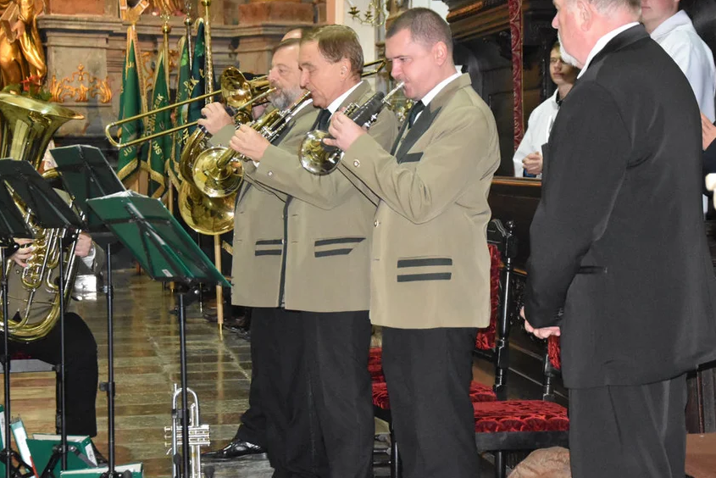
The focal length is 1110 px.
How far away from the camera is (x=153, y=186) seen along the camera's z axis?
38.4 ft

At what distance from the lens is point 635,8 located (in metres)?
2.85

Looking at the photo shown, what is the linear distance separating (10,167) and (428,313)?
71.6 inches

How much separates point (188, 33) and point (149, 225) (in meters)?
7.48

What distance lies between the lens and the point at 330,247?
4.08 metres

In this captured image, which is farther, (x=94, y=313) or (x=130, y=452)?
(x=94, y=313)

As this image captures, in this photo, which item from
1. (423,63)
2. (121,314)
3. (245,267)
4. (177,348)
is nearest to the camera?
(423,63)

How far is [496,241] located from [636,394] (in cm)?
139

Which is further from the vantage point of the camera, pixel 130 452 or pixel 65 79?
pixel 65 79

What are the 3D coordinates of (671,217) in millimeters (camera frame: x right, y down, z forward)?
(787, -54, 2764)

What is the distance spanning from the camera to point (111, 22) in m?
15.5

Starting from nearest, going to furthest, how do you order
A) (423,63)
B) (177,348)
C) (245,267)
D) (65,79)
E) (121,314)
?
(423,63)
(245,267)
(177,348)
(121,314)
(65,79)

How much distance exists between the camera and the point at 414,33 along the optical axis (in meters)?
3.55

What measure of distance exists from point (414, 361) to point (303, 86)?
130 cm

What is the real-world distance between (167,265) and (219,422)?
2.86 meters

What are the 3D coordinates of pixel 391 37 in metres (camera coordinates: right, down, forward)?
(0.11, -0.66, 3.60)

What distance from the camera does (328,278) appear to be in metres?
4.02

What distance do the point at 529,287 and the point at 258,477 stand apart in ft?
8.48

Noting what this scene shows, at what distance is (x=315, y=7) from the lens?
54.0ft

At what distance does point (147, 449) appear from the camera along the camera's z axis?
222 inches

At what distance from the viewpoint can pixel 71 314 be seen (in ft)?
17.8

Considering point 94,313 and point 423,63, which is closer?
point 423,63

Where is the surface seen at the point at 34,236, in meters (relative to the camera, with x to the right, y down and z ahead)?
(-1.33, -0.01, 4.57)
